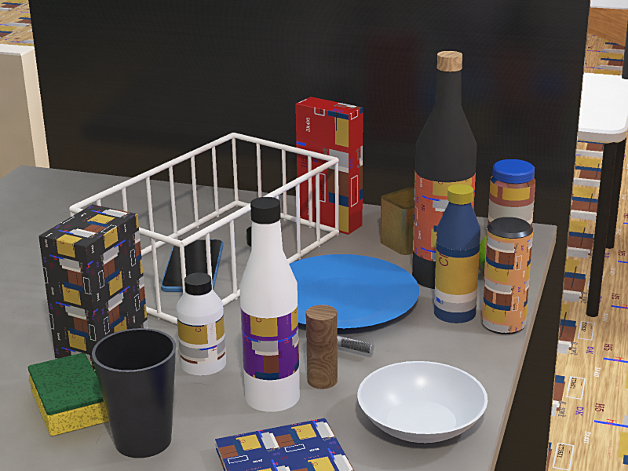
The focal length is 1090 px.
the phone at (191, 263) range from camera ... 1.47 meters
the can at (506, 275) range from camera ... 1.27 meters
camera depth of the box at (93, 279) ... 1.18 meters
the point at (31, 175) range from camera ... 1.79 meters
